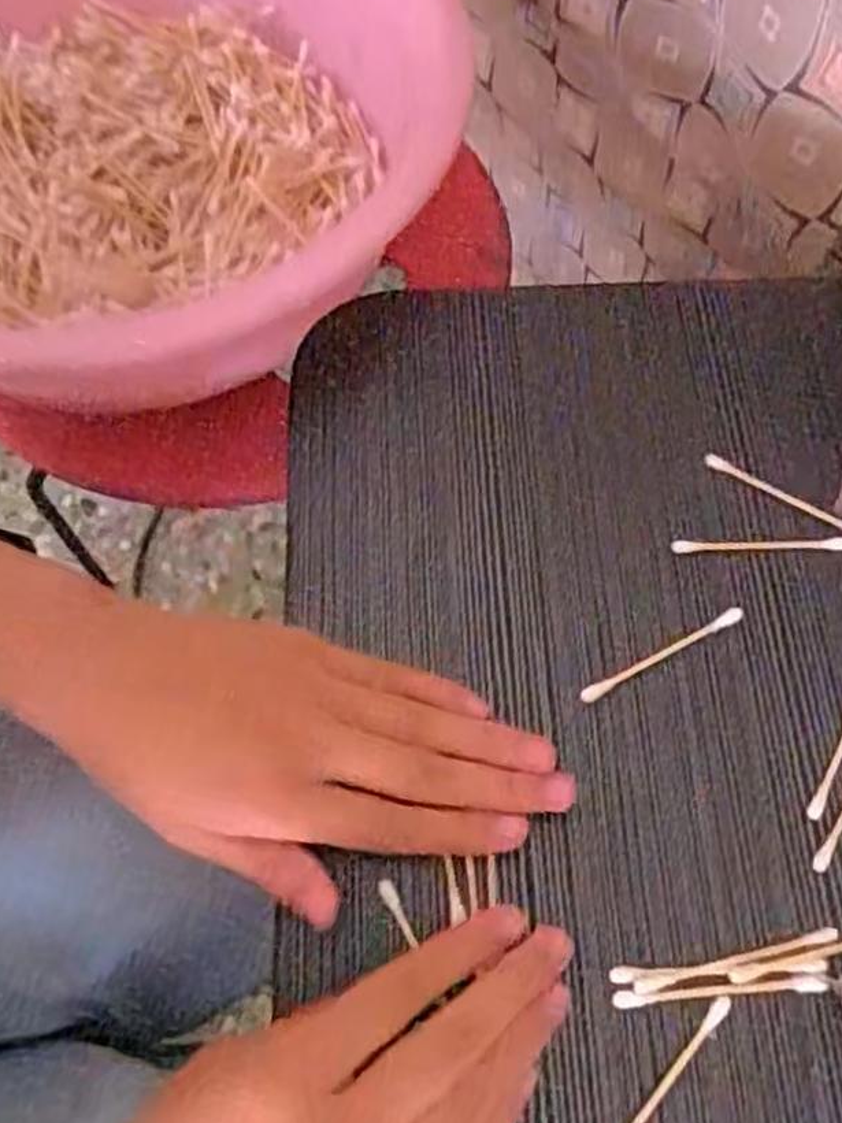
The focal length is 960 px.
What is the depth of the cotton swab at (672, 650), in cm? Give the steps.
Edge pixels: (580, 701), (743, 610)
Physical span ~ 7.0 cm
Apparent span = sqrt((743 - 580)**2 + (701 - 610)**2) = 187 px
Depth = focal length * physical span / apparent span = 960 * 7.0 / 187 = 35.9 cm
